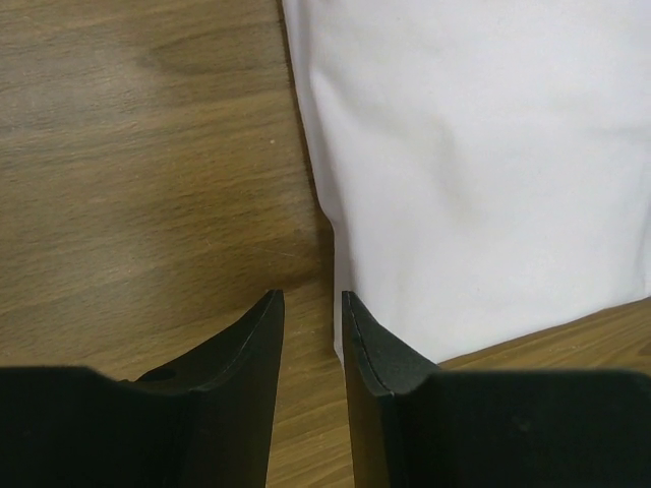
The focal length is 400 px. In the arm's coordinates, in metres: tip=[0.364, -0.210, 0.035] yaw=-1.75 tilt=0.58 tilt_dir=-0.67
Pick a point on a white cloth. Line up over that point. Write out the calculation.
White cloth: pixel (478, 129)
Going straight down, the gripper lands at: (300, 279)
Offset right in the picture ≈ 0.071 m
Offset up in the picture ≈ 0.060 m
Picture right, in the arm's axes = (cos(yaw), sin(yaw)) = (cos(-1.75), sin(-1.75)) = (-0.178, -0.984)
Picture up, in the arm's axes = (-sin(yaw), cos(yaw)) = (0.984, -0.178)
Move = offset right * picture right + offset up * picture up = 0.071 * (-0.178, -0.984) + 0.060 * (0.984, -0.178) = (0.046, -0.081) m
Goal = tip + move = (0.364, -0.210) + (0.046, -0.081) = (0.410, -0.291) m
Length of the move = sqrt(0.046^2 + (-0.081)^2) = 0.093 m
Lined up before moving (within 0.02 m)? 0.093 >= 0.02, so no
